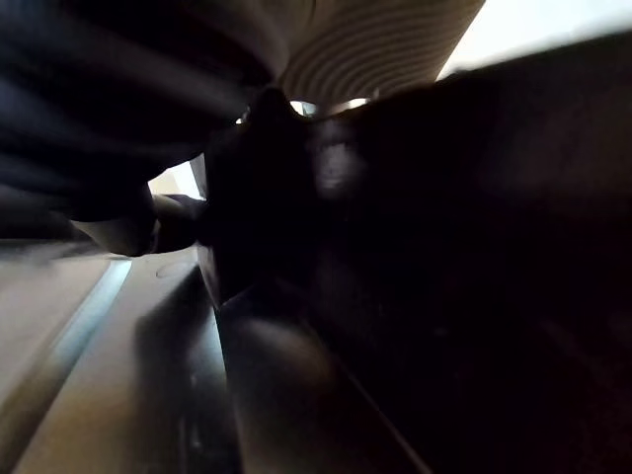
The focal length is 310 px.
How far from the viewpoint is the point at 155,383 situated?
0.067 metres

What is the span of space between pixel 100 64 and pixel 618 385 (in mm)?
88

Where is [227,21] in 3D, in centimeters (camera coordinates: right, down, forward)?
(-1.2, -3.6, 4.9)

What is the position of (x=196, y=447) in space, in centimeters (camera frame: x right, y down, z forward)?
(-1.8, 3.3, 5.3)

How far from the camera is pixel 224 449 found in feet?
0.172

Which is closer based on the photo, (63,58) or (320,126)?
(63,58)

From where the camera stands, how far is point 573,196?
48 mm

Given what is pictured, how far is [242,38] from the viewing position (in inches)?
2.07

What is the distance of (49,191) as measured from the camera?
62mm

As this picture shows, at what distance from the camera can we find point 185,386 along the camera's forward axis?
0.065 m

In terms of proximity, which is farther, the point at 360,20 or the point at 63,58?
the point at 360,20

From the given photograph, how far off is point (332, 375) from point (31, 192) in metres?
0.071

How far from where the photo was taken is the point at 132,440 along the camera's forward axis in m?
0.055

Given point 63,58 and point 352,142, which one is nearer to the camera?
point 63,58

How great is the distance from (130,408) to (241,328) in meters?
0.029

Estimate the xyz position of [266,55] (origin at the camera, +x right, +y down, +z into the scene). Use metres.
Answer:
(-0.007, -0.037, 0.058)

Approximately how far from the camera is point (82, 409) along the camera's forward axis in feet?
0.205

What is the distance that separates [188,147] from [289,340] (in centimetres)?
5.0

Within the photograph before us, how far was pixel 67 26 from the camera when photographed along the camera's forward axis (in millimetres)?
41

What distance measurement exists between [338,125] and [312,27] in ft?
0.070
